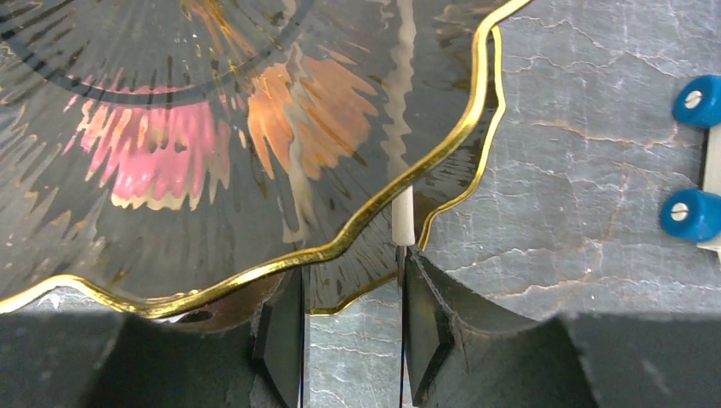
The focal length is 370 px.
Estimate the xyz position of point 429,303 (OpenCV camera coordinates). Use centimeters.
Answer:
(1.6, 2.2, 8.4)

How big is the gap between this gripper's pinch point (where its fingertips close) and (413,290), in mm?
55

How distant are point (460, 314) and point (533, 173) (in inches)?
6.47

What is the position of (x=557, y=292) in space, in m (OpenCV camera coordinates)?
(0.111, 0.049, 0.204)

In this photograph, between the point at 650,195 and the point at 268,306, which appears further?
the point at 650,195

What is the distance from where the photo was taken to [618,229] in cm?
20.7

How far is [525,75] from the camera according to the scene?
0.725ft

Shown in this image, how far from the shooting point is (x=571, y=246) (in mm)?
207

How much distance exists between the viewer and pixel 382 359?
20.1cm

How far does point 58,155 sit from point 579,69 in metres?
0.331

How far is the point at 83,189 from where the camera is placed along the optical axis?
224 millimetres

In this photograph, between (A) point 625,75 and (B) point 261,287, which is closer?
(B) point 261,287

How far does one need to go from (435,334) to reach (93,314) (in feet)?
0.187

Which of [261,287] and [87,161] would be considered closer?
[261,287]

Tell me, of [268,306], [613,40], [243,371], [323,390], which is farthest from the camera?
[613,40]

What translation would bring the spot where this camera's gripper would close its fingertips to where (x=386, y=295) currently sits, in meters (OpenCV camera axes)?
(0.017, 0.034, 0.056)

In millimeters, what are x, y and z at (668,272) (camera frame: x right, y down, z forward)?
(173, 38, 203)

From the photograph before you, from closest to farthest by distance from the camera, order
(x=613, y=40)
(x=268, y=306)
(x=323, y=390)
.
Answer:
(x=268, y=306) < (x=323, y=390) < (x=613, y=40)

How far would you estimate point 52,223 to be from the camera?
216 mm

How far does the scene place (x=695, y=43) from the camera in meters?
0.221

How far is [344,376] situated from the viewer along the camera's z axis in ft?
0.658

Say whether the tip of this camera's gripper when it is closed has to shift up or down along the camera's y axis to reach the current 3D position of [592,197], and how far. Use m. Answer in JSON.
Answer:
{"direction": "up", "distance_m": 0.021}

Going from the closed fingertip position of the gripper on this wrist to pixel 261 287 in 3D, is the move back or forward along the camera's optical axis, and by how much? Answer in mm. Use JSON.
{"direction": "back", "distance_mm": 56}

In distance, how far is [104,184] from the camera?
22.5 cm

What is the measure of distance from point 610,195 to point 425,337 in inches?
7.28

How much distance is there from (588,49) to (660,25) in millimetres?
46

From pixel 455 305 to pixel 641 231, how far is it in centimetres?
18.7
